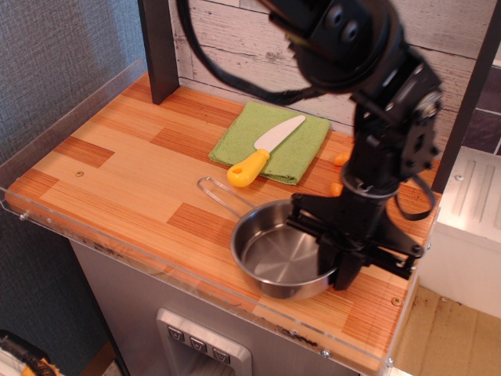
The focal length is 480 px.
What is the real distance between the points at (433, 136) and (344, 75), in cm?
11.1
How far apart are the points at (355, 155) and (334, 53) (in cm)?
13.2
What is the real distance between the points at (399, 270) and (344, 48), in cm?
20.9
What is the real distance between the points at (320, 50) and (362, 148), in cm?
12.5
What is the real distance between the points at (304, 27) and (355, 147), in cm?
14.1
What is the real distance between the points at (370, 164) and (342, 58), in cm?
12.2
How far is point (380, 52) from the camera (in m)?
0.199
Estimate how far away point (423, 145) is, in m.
0.291
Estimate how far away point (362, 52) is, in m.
0.202
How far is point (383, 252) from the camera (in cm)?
35.8
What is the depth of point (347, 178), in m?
0.319
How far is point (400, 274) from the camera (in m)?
0.353
